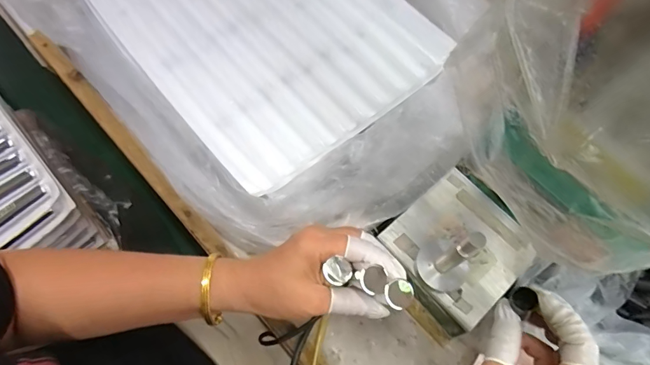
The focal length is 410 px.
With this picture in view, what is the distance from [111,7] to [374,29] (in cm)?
33.1

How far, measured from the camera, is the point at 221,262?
0.336 metres

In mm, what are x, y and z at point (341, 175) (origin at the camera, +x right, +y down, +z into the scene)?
(17, -7, 415)

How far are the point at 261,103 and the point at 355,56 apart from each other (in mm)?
134

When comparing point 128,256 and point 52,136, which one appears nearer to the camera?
point 128,256

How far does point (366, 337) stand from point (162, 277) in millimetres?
207

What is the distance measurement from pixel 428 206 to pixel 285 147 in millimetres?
164

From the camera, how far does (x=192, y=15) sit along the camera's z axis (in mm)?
509

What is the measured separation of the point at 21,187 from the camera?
1.656 ft

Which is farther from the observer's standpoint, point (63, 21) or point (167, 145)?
point (63, 21)

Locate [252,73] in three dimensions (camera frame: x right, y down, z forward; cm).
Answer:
(-8.5, -12.7, 47.1)

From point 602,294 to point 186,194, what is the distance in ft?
1.398

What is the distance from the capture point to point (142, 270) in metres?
0.330

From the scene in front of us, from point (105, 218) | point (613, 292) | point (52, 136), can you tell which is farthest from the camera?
point (52, 136)

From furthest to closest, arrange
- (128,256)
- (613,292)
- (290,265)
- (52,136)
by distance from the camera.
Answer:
(52,136)
(613,292)
(128,256)
(290,265)

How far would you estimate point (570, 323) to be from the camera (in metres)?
0.258

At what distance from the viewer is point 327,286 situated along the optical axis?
1.010 feet

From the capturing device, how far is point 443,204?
427 mm

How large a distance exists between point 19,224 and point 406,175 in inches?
18.33

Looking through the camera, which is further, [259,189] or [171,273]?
[259,189]

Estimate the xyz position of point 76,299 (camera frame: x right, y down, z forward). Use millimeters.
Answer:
(-191, 90, 312)

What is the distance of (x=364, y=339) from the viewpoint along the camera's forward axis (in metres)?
0.407

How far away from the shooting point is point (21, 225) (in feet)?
1.626
